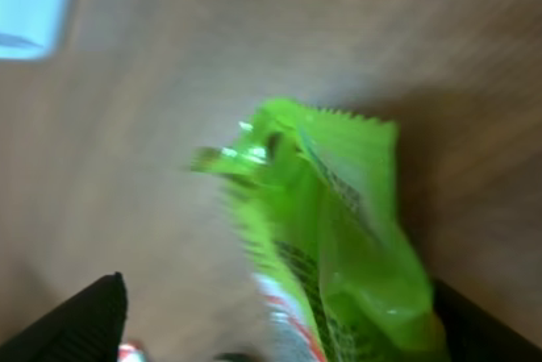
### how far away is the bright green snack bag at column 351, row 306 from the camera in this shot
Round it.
around 8 centimeters

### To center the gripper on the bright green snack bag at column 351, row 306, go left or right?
right

